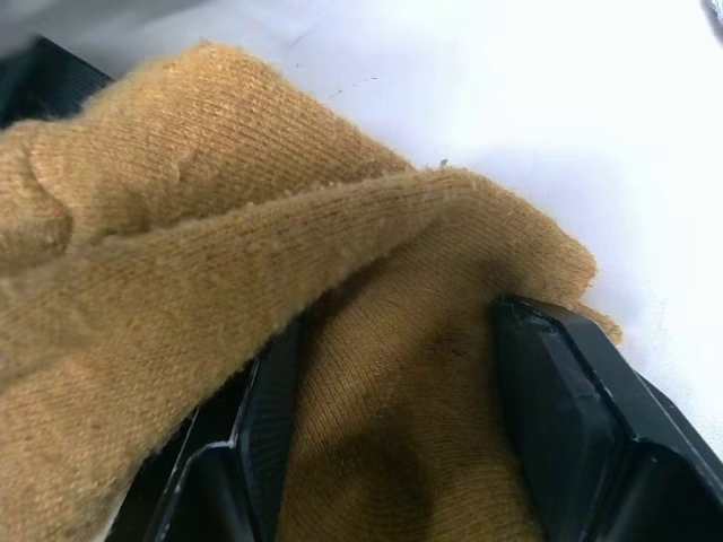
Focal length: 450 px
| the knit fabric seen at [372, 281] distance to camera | 9 centimeters |
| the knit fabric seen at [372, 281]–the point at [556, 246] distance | 4 centimeters |
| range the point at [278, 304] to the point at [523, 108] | 11 centimeters |
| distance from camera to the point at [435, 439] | 8 centimeters |
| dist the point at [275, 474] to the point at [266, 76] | 6 centimeters |
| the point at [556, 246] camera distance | 9 centimeters |
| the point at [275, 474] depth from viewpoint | 7 centimeters |
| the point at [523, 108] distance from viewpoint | 13 centimeters |
